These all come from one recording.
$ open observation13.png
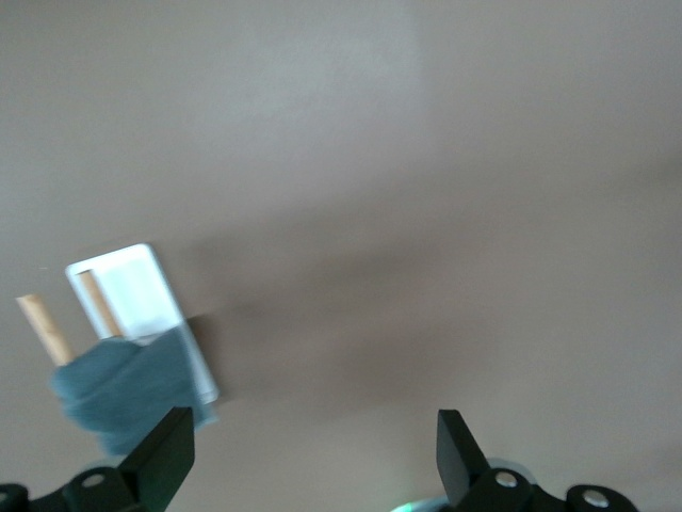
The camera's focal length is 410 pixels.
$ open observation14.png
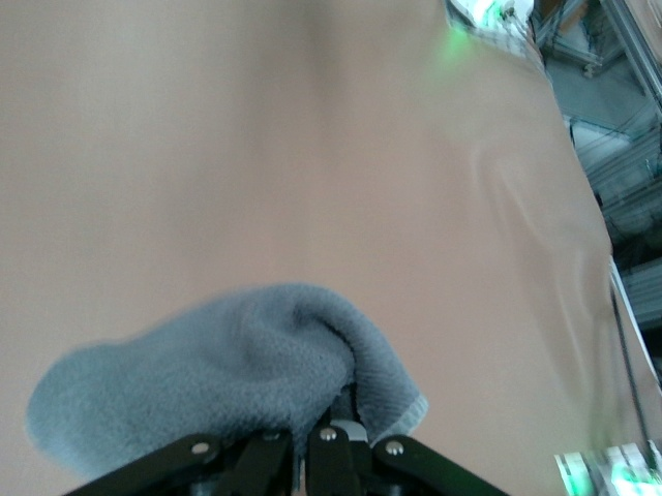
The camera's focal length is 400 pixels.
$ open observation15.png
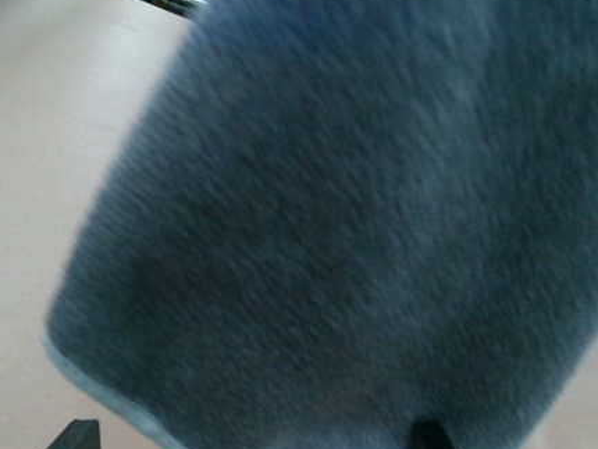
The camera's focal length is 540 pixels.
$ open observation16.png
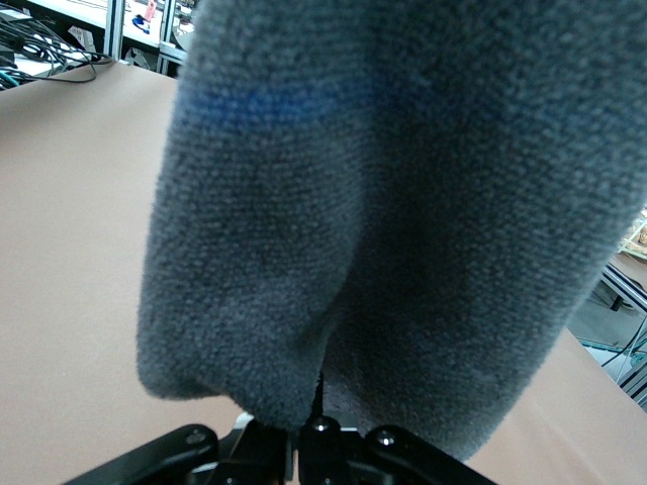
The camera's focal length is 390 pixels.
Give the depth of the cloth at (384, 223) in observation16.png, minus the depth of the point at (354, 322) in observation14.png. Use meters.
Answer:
-0.032 m
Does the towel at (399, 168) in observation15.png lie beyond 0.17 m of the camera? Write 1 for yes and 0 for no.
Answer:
0
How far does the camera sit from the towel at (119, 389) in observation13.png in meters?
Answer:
0.458 m
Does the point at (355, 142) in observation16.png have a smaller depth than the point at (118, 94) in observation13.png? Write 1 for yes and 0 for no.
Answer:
1
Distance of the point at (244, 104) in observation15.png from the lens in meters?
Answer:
0.110 m
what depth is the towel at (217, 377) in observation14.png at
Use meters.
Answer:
0.128 m
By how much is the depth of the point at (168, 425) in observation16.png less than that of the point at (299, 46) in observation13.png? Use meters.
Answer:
0.108 m
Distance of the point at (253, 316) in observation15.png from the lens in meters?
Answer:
0.132 m
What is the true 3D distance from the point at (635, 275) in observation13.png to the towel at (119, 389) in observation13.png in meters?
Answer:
0.677 m
